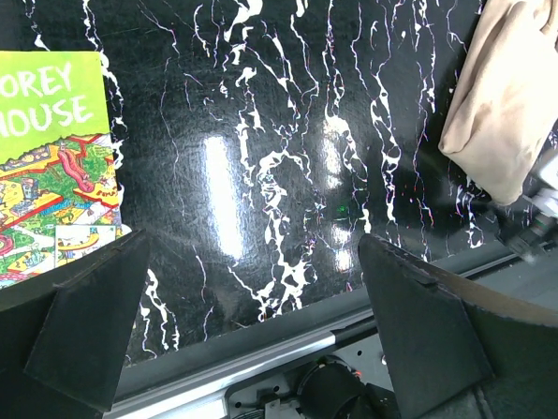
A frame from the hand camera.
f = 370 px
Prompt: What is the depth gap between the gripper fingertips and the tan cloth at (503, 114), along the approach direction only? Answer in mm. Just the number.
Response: 247

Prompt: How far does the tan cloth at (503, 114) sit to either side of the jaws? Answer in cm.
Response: right 26.9

